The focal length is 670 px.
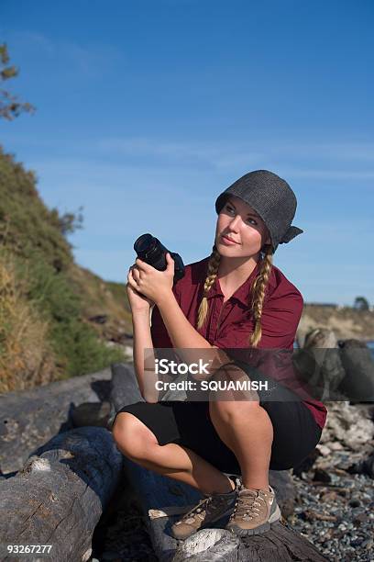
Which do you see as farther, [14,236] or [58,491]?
[14,236]

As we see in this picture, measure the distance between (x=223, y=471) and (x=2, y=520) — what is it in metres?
1.26

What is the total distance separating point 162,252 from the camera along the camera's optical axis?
3.42 metres

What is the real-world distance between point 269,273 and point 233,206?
1.29 ft

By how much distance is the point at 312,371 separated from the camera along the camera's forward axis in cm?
819

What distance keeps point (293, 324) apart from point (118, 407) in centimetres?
290

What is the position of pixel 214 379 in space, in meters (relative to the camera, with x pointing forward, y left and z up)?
(3.30, -0.14, -0.48)

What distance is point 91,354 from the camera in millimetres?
9555

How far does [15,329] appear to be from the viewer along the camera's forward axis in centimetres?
790

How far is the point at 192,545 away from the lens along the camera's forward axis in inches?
119

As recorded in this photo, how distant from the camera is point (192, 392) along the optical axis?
3.62 metres

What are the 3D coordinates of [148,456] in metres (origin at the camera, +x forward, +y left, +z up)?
(3.58, 0.21, -0.93)

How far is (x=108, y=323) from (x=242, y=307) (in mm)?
11137

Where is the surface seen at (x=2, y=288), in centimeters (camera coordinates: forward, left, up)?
(842, 231, -10)

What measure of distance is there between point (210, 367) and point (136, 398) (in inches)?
118

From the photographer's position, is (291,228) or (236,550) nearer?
(236,550)

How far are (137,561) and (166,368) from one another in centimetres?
126

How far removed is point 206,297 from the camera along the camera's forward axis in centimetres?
359

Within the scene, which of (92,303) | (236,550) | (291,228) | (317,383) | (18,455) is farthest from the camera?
(92,303)

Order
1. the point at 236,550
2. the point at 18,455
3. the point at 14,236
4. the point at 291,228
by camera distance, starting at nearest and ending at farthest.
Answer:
the point at 236,550 < the point at 291,228 < the point at 18,455 < the point at 14,236

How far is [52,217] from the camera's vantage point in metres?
17.6

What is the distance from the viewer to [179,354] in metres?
3.41

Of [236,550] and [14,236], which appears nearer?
[236,550]
